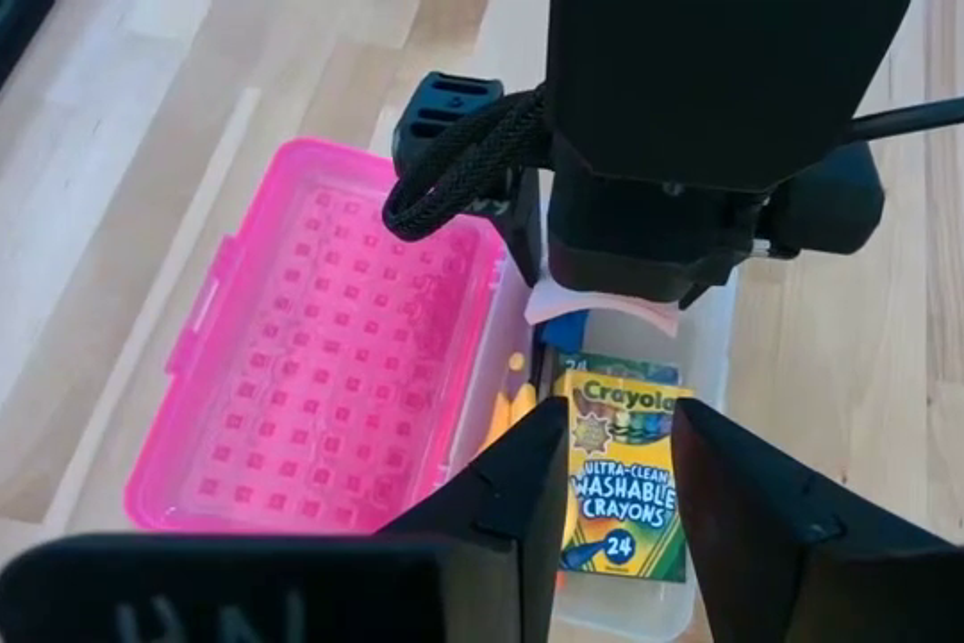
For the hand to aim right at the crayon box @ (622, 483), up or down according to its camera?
To point straight at the crayon box @ (622, 483), the robot's hand shifts in its camera picture down.

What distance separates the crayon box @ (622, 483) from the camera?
The estimated depth of the crayon box @ (622, 483) from the camera is 28.3cm.

